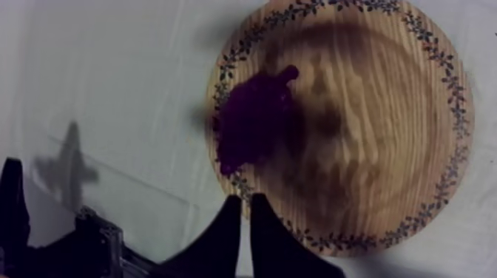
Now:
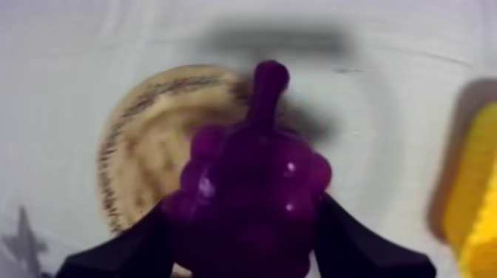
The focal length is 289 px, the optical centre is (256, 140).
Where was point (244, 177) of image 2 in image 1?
moved
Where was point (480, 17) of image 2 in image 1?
out of view
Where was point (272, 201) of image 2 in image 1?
moved
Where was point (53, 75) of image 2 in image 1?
out of view
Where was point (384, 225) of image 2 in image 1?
out of view
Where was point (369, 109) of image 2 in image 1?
out of view
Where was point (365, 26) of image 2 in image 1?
out of view
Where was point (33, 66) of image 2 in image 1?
out of view
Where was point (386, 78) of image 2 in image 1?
out of view
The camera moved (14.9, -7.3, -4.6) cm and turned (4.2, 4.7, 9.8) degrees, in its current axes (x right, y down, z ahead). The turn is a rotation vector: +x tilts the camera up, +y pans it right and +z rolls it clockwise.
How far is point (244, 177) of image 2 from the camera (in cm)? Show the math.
In image 1: it moved, so can't triangulate
Estimated depth ≈ 9.7 cm
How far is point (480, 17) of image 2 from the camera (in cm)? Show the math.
In image 1: out of view, so can't triangulate
Estimated depth ≈ 27.0 cm
